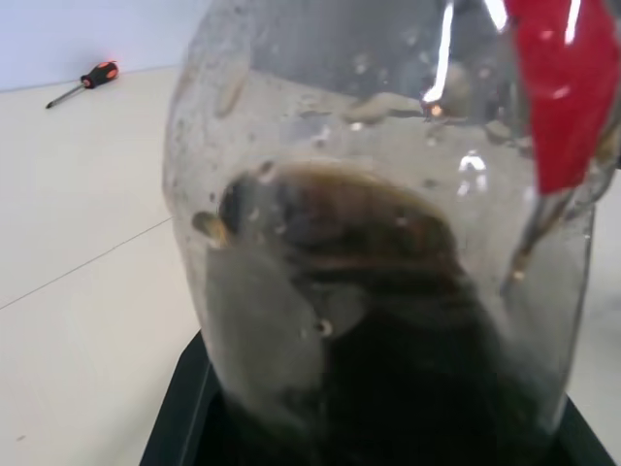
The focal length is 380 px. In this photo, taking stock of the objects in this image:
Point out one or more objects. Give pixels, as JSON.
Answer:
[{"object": "drink", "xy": [408, 369]}]

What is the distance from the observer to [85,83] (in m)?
0.56

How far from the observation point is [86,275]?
26.0 cm

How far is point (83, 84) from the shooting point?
55.8cm

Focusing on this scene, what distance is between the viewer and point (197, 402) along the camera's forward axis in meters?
0.06

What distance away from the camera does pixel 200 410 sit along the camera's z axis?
0.06 m

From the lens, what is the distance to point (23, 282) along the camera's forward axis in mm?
249
